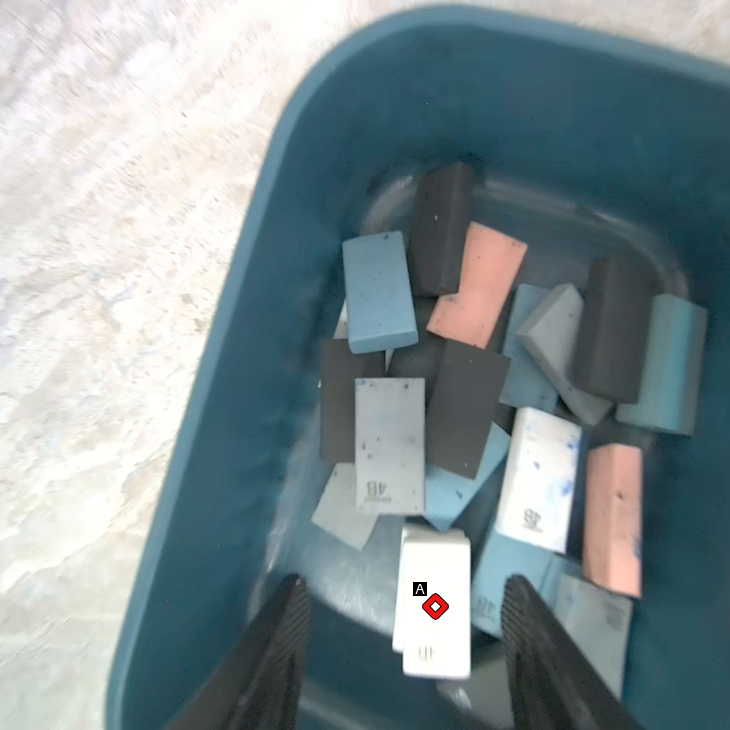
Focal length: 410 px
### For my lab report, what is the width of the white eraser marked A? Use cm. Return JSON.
{"estimate_cm": 2.4}

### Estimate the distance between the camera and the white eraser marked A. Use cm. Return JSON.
{"estimate_cm": 14.8}

